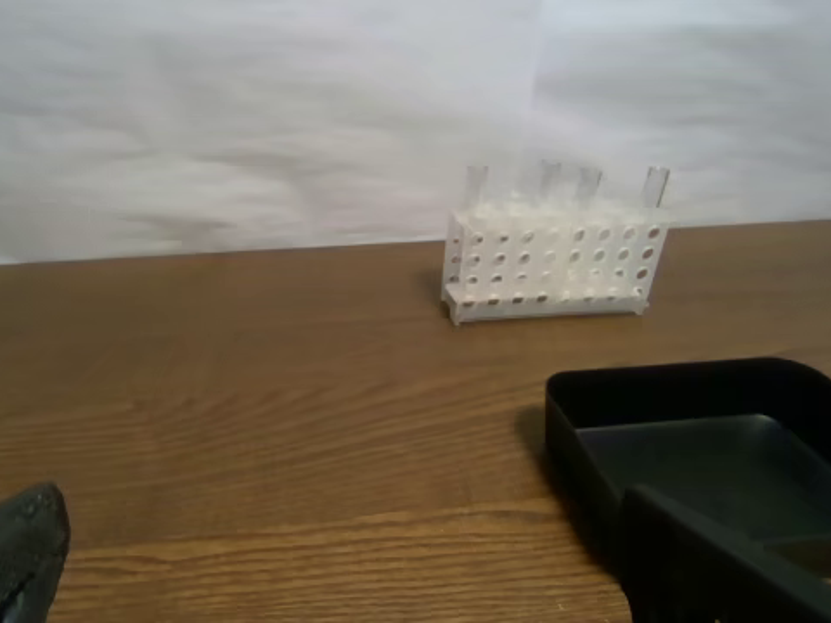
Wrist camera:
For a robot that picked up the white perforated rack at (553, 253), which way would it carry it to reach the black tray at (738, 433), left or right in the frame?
Right
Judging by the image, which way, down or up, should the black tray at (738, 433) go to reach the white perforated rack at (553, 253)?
Up
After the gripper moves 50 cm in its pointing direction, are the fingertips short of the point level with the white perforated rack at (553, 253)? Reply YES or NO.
NO
